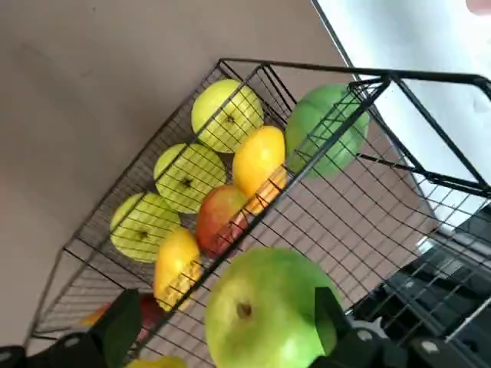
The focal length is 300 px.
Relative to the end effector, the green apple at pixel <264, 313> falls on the right.
